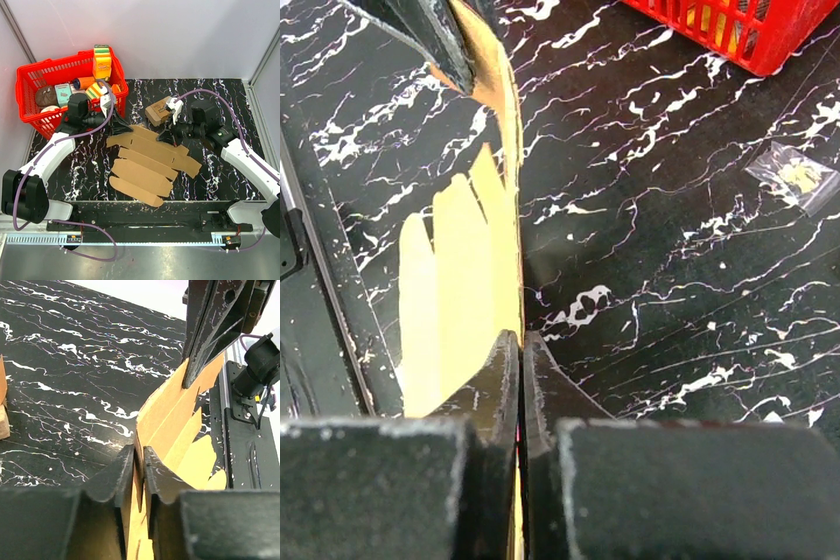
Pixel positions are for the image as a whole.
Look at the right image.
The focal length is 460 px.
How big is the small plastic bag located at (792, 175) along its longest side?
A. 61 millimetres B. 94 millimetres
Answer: A
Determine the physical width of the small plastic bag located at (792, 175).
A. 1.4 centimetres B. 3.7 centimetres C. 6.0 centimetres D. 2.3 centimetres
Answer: B
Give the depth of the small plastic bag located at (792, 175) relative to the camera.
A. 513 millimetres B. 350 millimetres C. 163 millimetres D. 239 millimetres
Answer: B
